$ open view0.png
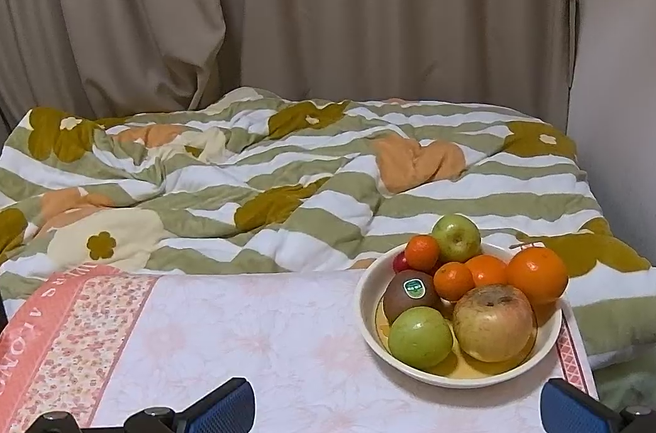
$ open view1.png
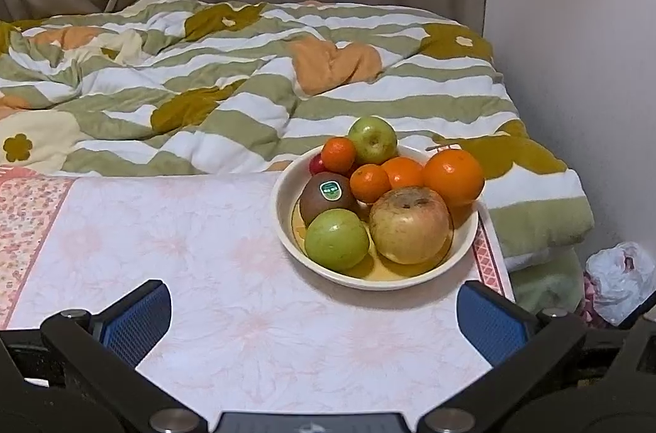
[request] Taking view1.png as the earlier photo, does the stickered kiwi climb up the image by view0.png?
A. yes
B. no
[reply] B
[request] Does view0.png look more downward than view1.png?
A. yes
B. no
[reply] B
